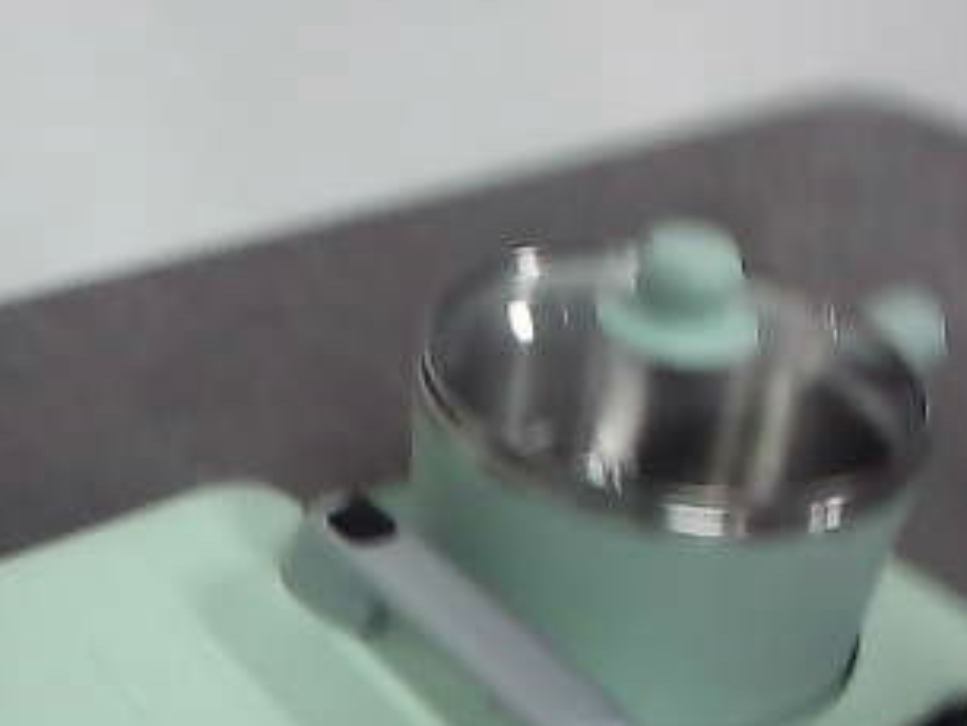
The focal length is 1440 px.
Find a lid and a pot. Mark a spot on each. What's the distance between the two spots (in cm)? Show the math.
Lid: pixel (810, 391), depth ~ 48.6 cm
Pot: pixel (661, 505), depth ~ 39.5 cm
Offset in the image plane ~ 7.9 cm
Depth offset = 48.6 - 39.5 = 9.1 cm
Distance = sqrt(offset in the image plane**2 + depth offset**2) = sqrt(7.9**2 + 9.1**2) = 12.1 cm
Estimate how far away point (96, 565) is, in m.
0.45
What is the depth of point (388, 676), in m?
0.41
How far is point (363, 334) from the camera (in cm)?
75.9
